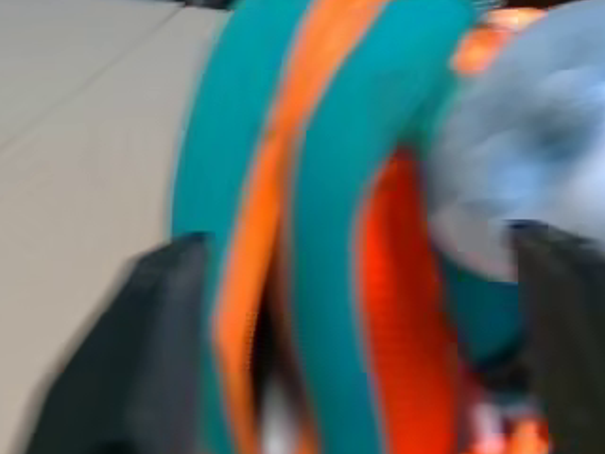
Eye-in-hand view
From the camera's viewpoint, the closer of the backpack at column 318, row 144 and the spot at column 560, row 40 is the spot at column 560, row 40.
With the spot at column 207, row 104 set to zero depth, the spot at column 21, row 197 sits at 33.4 centimetres.
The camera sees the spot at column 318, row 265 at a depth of 19.4 centimetres.
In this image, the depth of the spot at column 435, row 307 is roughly 23.2 centimetres.
